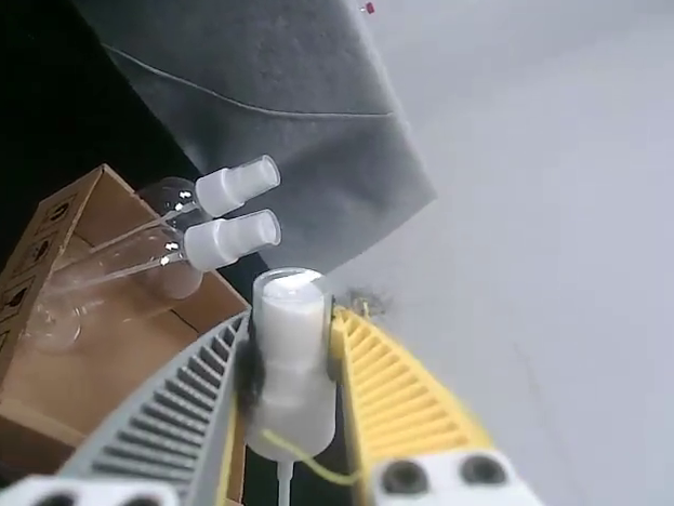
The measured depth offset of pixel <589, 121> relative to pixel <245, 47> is 77 cm.
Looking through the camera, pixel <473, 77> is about 136 cm away.
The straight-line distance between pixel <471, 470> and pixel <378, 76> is 36 cm.
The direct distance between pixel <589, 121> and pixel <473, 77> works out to 34 cm.
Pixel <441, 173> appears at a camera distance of 122 cm.
